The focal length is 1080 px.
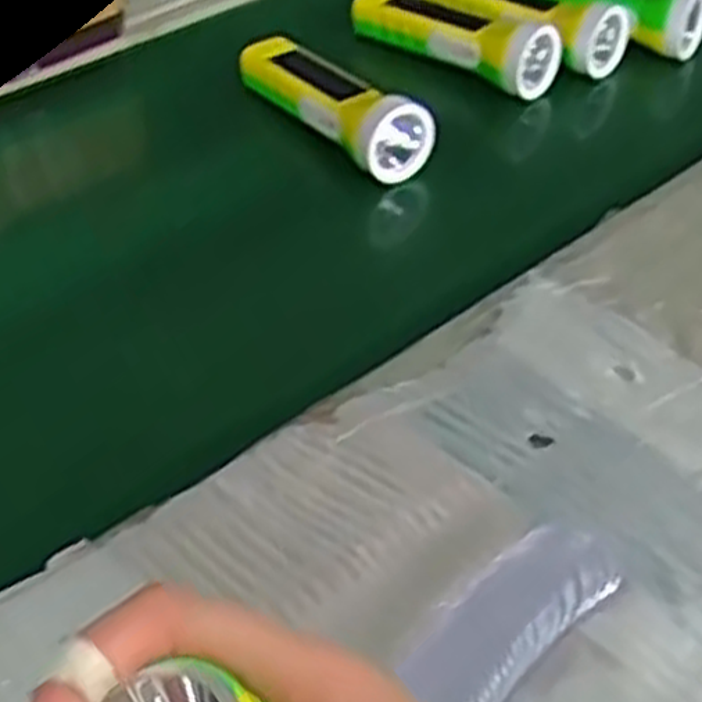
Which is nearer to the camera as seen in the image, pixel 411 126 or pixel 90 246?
pixel 411 126

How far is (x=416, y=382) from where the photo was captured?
0.552 meters

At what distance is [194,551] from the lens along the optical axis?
47.0cm

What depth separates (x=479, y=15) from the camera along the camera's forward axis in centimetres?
69.3

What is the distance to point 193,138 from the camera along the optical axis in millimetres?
706

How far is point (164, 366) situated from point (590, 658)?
40.2cm

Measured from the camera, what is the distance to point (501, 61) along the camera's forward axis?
666 mm

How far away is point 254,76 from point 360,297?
0.507 feet

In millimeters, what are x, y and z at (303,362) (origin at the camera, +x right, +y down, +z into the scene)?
(-33, 8, 747)

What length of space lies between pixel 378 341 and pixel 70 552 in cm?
30.1

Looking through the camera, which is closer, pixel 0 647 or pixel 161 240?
pixel 0 647

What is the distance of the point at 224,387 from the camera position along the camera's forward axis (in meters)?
0.756

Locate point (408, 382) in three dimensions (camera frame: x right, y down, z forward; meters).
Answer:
(0.030, 0.016, 0.553)

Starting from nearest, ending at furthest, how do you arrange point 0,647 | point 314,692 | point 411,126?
point 314,692
point 0,647
point 411,126

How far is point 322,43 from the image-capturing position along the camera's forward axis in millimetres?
707

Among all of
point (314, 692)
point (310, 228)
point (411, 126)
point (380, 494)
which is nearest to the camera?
point (314, 692)

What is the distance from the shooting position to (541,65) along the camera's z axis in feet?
2.206

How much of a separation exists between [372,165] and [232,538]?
0.255m

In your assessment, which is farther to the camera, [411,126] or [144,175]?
[144,175]

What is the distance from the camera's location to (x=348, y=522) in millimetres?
485

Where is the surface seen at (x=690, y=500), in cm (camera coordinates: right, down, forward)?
(16.2, 7.1, 50.7)

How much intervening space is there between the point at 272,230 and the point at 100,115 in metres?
0.131

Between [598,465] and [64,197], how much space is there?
39.9 centimetres
